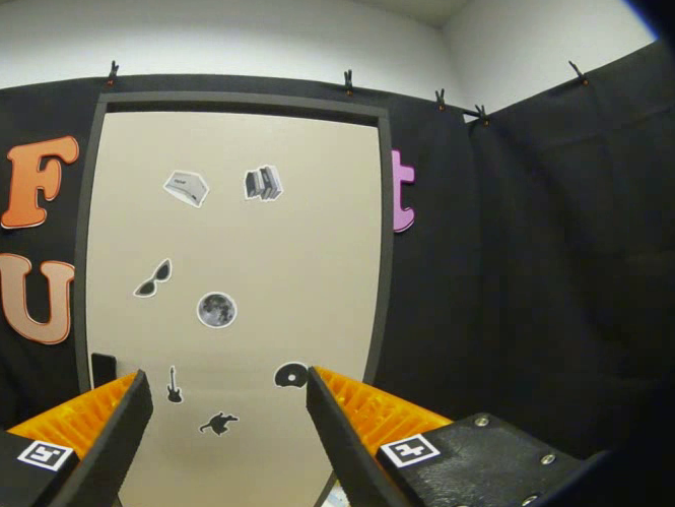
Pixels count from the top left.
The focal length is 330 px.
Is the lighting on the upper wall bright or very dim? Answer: Fairly bright
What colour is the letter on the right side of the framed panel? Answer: Pinkish purple
Is the point at column 240, row 305 nearer than 48 centimetres to the camera or not? Return a boolean. Answer: true
Find the distance between the point at column 319, row 168 and the camera. Report lengths in centimeters. Answer: 36
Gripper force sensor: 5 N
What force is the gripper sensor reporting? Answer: The gripper force sensor is reporting 5 N.
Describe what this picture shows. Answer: A two-fingered gripper faces a beige, dark-framed panel with black-and-white stickers on it, surrounded by black curtains and some decorative letters.
How far is the spot located at column 234, row 259 away from the point at column 319, row 168 in centimeters? Answer: 15
Which would the camera see as farther away: the point at column 374, row 408 or the spot located at column 234, row 259? Answer: spot located at column 234, row 259
